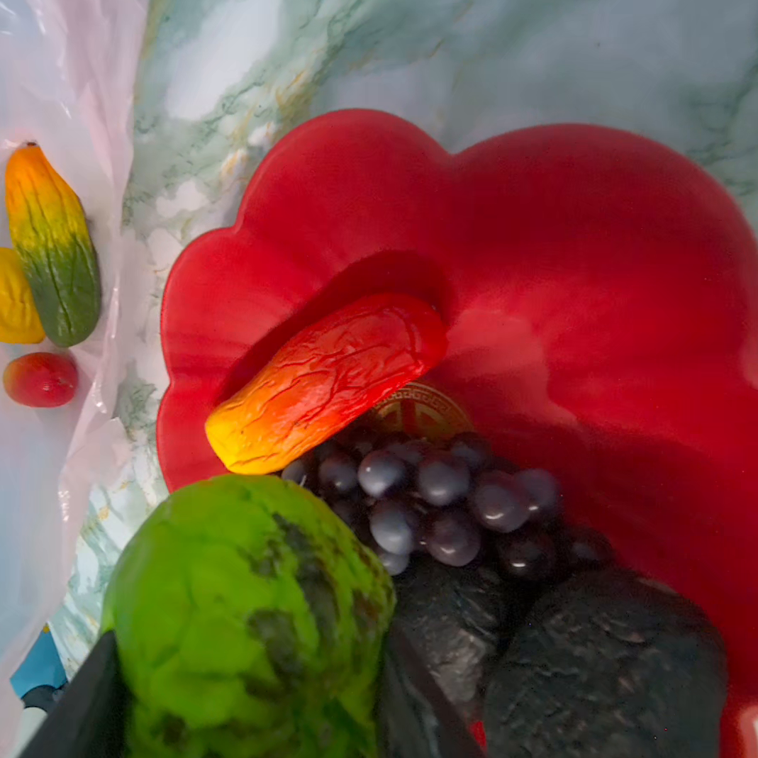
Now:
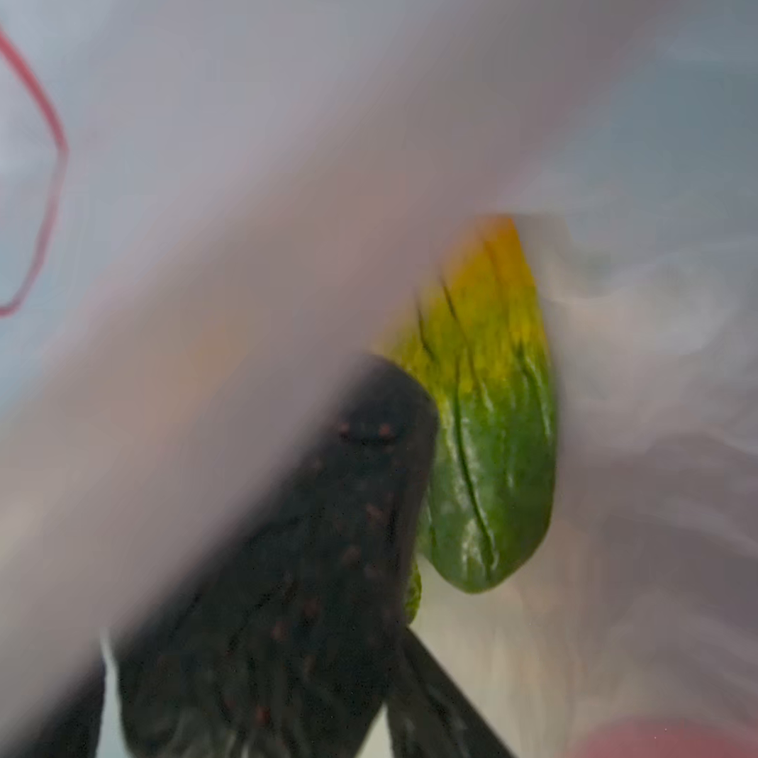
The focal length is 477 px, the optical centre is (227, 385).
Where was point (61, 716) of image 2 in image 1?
on the gripper
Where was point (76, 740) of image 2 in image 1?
on the gripper
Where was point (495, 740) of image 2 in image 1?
on the gripper
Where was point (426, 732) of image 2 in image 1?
on the gripper
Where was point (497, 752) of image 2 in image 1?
on the gripper
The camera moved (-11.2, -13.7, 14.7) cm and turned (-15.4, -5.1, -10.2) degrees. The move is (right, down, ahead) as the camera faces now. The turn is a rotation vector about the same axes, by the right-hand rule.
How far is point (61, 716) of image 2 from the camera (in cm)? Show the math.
Match in image 1: it moves with the camera, so can't triangulate
Depth ≈ 7.3 cm
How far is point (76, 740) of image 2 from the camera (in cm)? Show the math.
Match in image 1: it moves with the camera, so can't triangulate
Depth ≈ 7.9 cm
